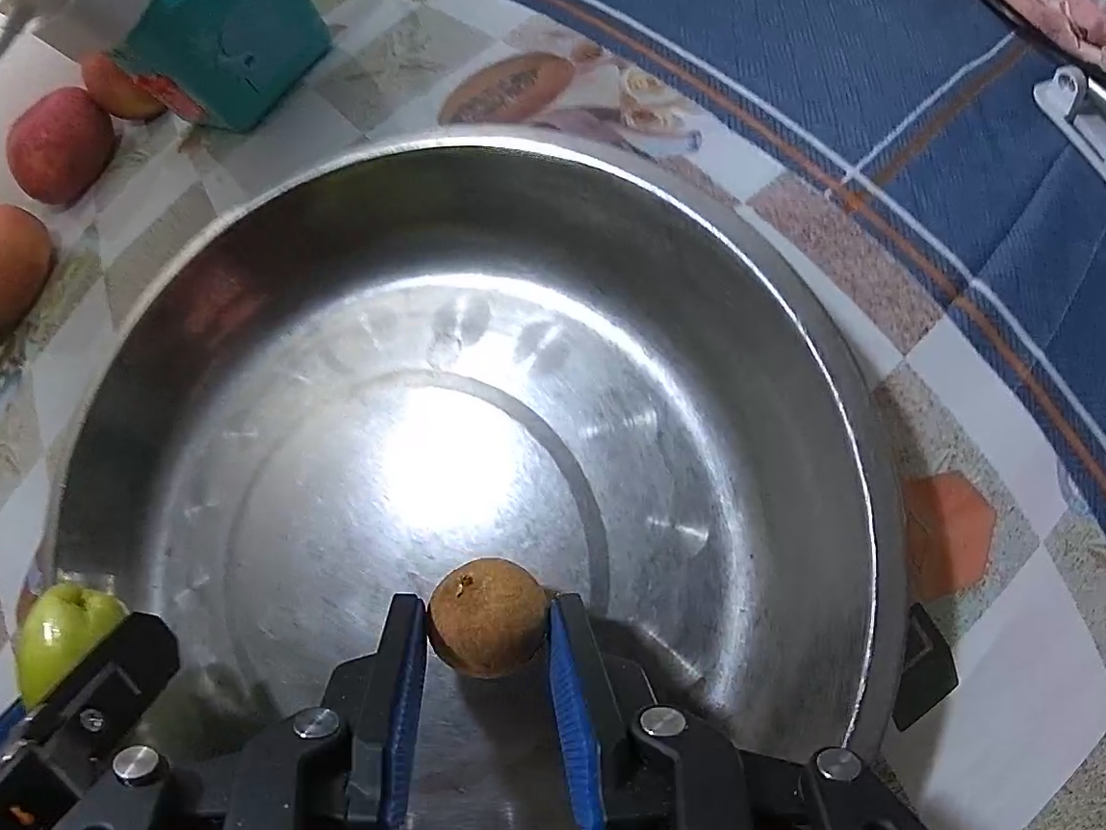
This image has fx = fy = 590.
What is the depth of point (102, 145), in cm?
26.4
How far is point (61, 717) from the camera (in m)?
0.085
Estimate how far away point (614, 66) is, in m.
0.168
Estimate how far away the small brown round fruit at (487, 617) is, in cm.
12.3
